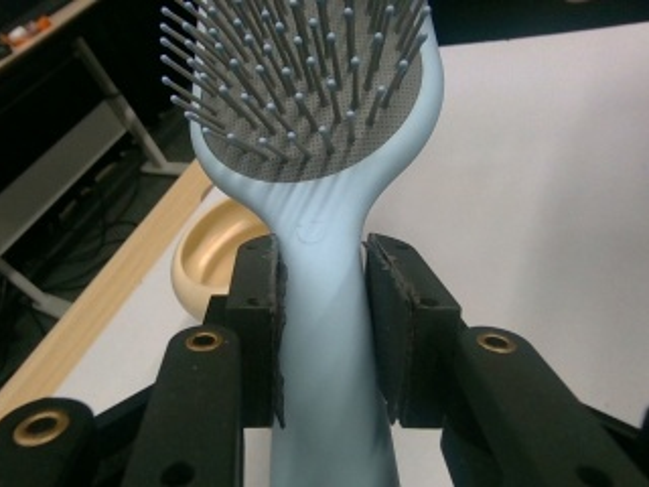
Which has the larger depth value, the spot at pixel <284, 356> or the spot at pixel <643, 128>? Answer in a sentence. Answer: In terms of distance to the camera, between the spot at pixel <284, 356> and the spot at pixel <643, 128> the larger belongs to the spot at pixel <643, 128>.
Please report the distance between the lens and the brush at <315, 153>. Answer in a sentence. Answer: The distance from the camera to the brush at <315, 153> is 9.2 centimeters.
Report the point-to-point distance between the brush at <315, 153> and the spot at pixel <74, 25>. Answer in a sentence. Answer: The estimated distance from the spot at pixel <74, 25> to the brush at <315, 153> is 137.7 centimeters.
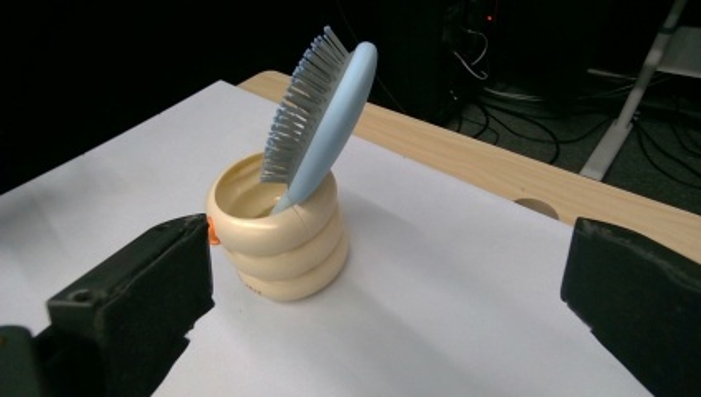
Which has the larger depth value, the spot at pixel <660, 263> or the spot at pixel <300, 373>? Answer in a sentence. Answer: In terms of distance to the camera, between the spot at pixel <660, 263> and the spot at pixel <300, 373> the larger belongs to the spot at pixel <300, 373>.
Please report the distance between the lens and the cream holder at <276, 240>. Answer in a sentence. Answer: The distance from the camera to the cream holder at <276, 240> is 24.8 centimeters.
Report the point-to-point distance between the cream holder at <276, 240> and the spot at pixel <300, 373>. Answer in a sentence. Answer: The estimated distance from the spot at pixel <300, 373> to the cream holder at <276, 240> is 10.3 centimeters.
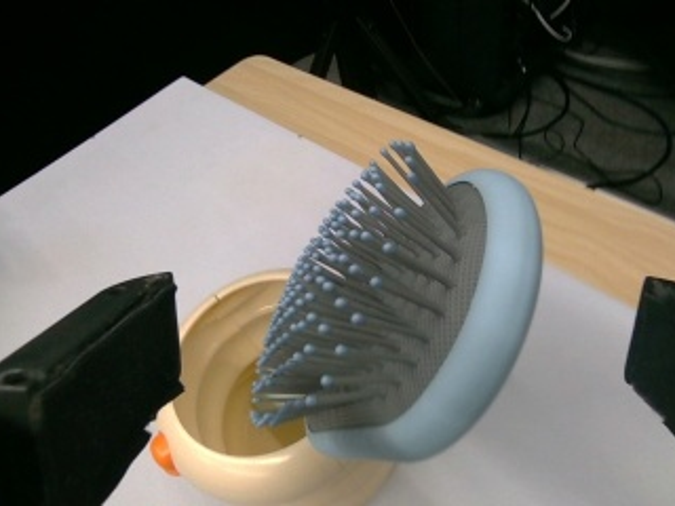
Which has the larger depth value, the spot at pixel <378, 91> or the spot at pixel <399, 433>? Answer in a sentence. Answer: In terms of distance to the camera, between the spot at pixel <378, 91> and the spot at pixel <399, 433> the larger belongs to the spot at pixel <378, 91>.
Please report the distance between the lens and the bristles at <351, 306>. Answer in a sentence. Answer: The distance from the camera to the bristles at <351, 306> is 10.1 centimeters.
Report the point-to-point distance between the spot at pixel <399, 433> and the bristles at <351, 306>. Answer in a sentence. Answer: The estimated distance from the bristles at <351, 306> to the spot at pixel <399, 433> is 2.8 centimeters.
